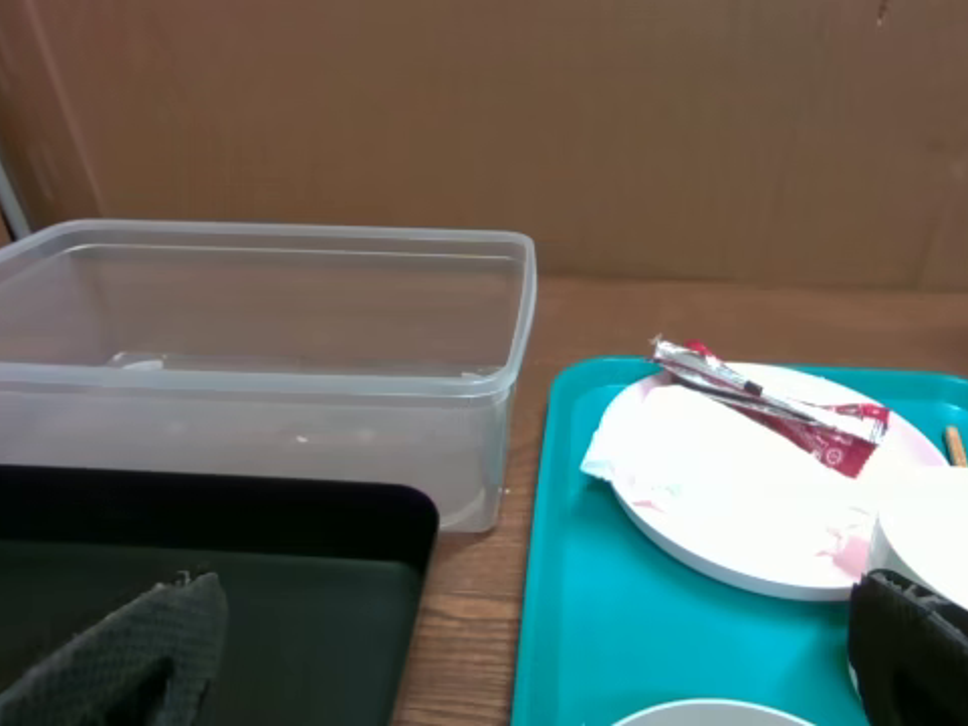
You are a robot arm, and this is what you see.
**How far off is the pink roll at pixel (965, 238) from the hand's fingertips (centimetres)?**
I can't see the pink roll here.

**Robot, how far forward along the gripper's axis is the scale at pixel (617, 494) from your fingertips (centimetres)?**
I don't see any scale in this image.

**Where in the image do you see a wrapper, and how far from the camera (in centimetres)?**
(773, 402), 38.1 centimeters

